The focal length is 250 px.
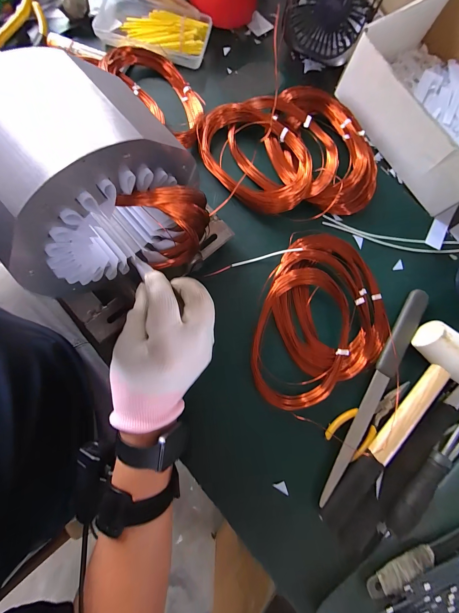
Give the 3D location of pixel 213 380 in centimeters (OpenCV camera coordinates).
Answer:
(-2.2, 10.0, 34.3)

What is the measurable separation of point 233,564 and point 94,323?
0.853 metres

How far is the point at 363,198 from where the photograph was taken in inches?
13.56

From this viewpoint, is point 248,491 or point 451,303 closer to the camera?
point 248,491

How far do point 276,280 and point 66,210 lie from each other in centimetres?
22.9

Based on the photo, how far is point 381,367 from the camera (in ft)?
0.998

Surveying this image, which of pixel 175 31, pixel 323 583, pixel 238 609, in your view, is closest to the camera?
pixel 323 583

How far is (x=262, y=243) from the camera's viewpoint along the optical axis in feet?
1.088

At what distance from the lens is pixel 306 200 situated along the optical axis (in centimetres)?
33.7

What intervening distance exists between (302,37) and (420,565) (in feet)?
2.304

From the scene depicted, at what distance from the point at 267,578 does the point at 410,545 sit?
0.530 meters

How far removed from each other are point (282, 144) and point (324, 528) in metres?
0.476

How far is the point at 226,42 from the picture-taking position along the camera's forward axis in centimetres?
38.8

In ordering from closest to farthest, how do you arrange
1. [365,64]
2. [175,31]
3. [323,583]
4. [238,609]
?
[323,583], [365,64], [175,31], [238,609]

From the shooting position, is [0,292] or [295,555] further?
[0,292]

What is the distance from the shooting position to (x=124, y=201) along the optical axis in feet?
0.538

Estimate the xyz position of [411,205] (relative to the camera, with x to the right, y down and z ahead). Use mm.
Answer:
(264, -146, 363)

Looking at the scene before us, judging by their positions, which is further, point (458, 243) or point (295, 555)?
point (458, 243)

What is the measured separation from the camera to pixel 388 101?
1.075ft

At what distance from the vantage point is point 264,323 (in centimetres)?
31.1

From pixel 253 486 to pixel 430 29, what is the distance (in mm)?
682

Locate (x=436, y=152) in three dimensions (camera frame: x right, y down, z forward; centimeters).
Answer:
(25.5, -19.0, 31.0)

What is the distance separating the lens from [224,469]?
11.59 inches
